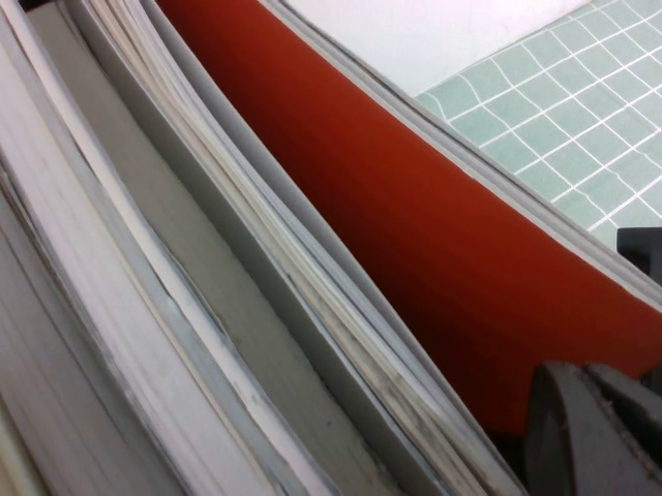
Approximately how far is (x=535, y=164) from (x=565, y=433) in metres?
0.509

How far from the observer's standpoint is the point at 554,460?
0.097m

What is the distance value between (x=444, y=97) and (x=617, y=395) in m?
0.529

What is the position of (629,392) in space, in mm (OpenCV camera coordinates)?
(47, 22, 100)

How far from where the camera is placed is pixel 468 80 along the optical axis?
24.30 inches

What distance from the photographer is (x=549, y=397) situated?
10.3 cm

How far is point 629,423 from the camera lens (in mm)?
94

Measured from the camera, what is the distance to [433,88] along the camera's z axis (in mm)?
601

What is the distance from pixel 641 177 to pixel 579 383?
544 millimetres

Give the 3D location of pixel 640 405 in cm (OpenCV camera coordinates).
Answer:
(4.7, 2.3, 9.6)

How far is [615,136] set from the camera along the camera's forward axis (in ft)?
1.991

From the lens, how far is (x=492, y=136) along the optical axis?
0.577 m

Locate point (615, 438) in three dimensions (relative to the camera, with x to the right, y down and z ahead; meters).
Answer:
(0.039, 0.025, 0.087)

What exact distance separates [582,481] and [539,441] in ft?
0.096

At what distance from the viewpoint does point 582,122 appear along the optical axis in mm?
610

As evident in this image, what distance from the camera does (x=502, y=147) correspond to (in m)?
0.570
